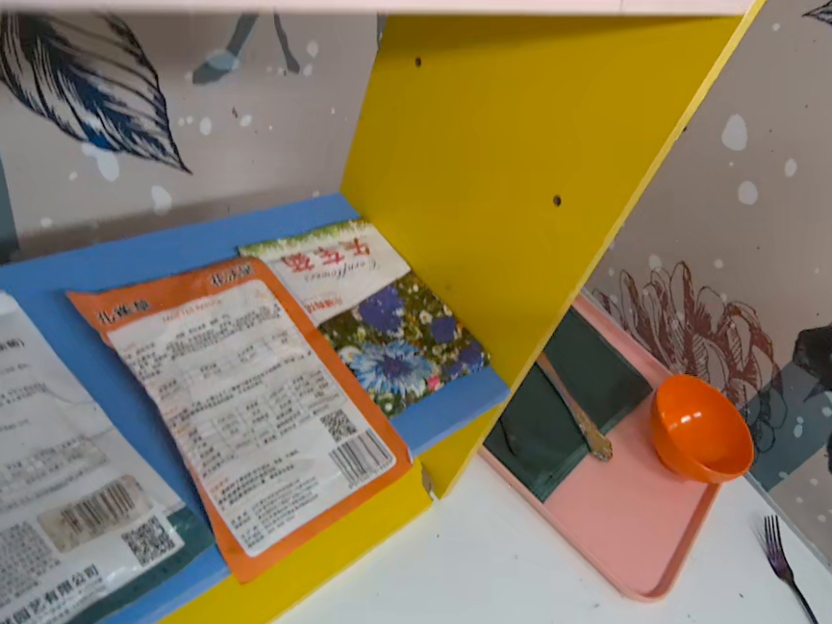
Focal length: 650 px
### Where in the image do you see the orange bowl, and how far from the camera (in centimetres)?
(695, 431), 66.8 cm

